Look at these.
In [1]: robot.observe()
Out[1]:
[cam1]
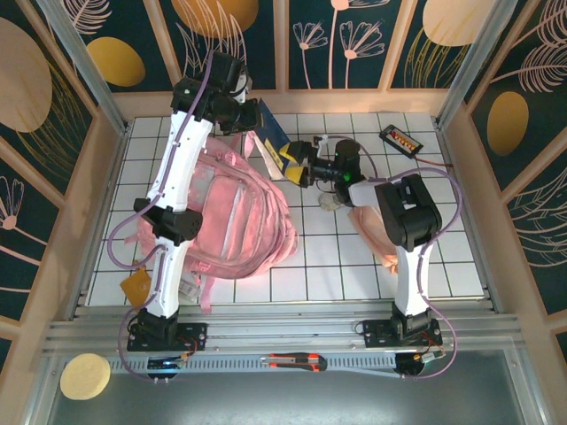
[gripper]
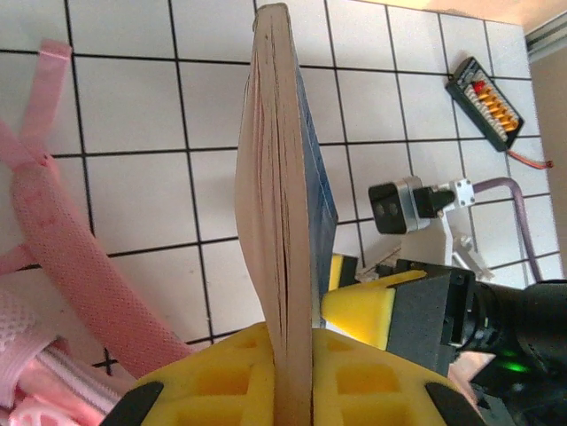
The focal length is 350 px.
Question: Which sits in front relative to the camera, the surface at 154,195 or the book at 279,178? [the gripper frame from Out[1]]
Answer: The book at 279,178.

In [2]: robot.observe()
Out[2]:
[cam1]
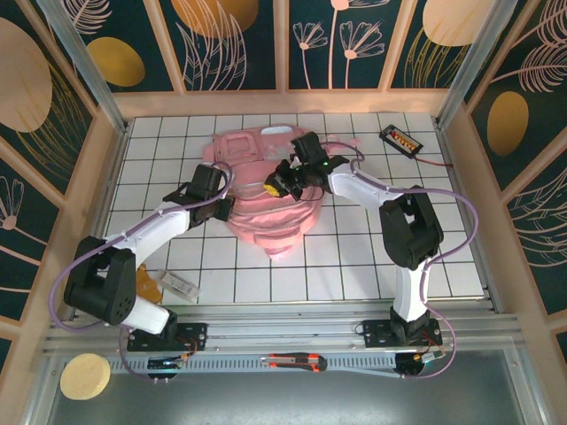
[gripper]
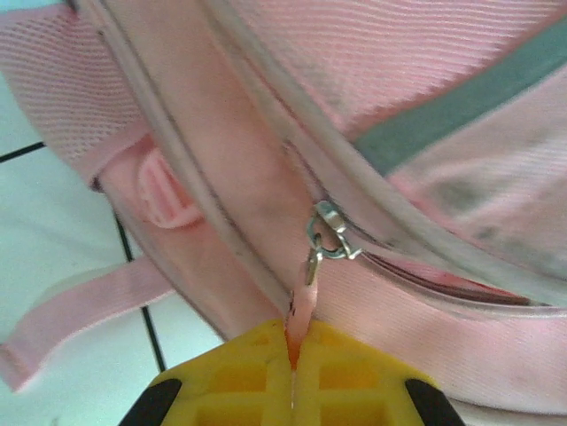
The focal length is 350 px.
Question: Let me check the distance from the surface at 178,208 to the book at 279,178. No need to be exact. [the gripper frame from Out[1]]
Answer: Approximately 0.31 meters.

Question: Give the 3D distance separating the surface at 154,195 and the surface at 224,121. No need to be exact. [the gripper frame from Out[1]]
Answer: Approximately 0.11 meters.

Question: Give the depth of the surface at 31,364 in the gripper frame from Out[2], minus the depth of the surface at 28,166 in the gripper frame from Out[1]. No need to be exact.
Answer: -0.14 meters.

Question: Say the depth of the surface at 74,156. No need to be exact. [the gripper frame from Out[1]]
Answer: Approximately 0.33 meters.

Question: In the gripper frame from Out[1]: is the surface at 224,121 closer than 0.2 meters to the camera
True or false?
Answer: False.

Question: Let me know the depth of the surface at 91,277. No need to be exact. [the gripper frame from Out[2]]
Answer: Approximately 0.18 meters.

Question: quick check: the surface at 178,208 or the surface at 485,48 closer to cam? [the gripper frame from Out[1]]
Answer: The surface at 178,208.

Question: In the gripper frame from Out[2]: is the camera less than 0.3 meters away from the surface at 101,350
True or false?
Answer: True.

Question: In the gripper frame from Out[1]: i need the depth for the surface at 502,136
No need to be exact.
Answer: Approximately 0.54 meters.

